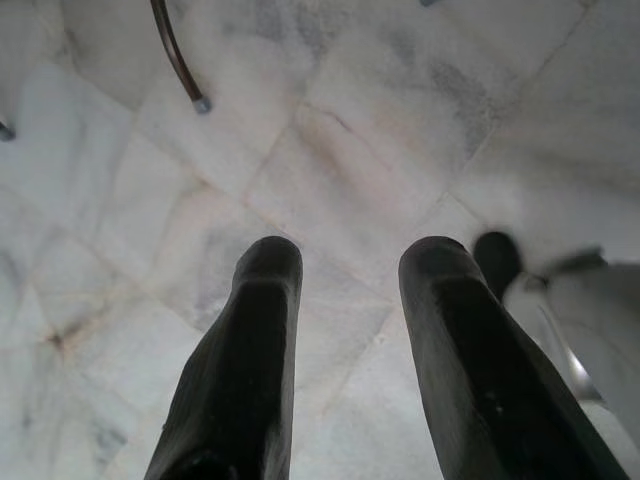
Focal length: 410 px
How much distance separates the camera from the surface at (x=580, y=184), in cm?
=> Roughly 54.4 centimeters
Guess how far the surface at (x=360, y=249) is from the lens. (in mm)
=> Roughly 627 millimeters
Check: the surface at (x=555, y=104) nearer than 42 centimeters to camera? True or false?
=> False
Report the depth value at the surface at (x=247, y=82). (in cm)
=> Roughly 65.5 centimeters
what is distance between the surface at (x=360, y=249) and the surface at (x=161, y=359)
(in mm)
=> Roughly 422 millimeters
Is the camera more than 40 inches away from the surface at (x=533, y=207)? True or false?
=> False
